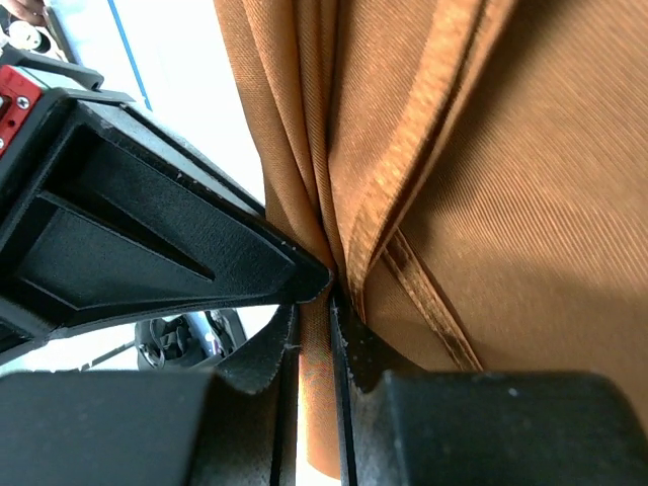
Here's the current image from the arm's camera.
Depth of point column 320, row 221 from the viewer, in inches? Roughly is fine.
5 in
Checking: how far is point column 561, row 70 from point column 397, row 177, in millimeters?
43 mm
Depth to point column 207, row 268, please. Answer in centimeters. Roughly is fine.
12 cm
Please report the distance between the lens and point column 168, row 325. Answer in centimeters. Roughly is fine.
62 cm
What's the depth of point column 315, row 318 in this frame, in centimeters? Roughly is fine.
14 cm
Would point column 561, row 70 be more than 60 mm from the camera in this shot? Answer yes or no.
yes
